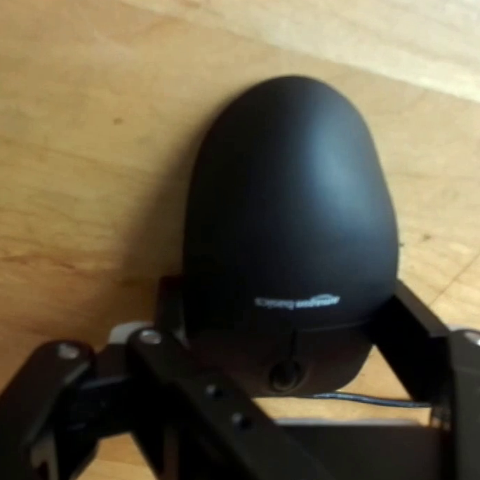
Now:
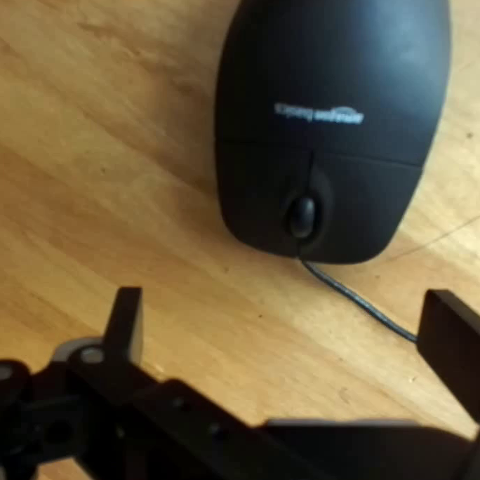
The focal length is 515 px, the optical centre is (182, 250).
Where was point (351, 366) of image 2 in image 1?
hidden
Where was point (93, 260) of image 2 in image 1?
hidden
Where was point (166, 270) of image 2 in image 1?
hidden
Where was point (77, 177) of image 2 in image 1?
hidden
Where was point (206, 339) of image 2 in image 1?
hidden
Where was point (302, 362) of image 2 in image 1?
hidden
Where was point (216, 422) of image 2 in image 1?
on the gripper
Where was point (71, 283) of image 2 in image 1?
hidden
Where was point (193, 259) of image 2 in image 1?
hidden
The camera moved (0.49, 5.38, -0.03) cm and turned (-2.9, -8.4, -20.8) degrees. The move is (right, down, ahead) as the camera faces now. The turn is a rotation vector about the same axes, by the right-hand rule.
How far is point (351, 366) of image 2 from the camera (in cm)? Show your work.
Match in image 1: hidden, so can't triangulate
Depth by eye ≈ 21.1 cm
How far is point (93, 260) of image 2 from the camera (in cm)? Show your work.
Match in image 1: hidden, so can't triangulate
Depth by eye ≈ 22.4 cm
